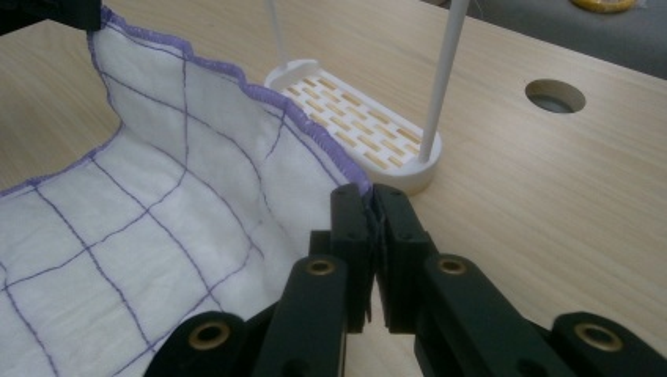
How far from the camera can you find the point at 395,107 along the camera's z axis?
0.992 ft

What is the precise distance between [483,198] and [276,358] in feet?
0.726

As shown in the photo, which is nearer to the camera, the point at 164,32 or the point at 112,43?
the point at 112,43

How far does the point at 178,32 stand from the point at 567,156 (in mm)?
423

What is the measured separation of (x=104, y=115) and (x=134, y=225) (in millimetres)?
144

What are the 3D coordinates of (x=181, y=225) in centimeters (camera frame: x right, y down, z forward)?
(-10.4, 2.6, 23.5)

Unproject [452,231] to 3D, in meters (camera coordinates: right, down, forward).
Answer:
(0.078, 0.028, 0.223)

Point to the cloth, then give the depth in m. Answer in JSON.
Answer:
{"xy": [158, 212], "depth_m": 0.243}

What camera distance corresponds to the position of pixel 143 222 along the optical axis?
0.786 feet

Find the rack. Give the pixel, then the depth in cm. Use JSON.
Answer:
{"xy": [357, 124], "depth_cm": 27.3}

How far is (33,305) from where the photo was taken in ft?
0.679

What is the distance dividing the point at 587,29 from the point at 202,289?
77.51 inches

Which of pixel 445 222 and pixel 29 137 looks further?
pixel 29 137

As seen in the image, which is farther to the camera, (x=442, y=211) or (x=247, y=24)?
(x=247, y=24)

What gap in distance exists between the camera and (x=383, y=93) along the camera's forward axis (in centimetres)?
31.6

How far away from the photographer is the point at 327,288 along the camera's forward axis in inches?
2.49

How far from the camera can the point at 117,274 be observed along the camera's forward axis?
0.217m

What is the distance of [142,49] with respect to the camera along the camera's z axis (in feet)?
0.713

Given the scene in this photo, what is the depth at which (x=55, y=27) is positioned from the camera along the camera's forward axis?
0.428 metres
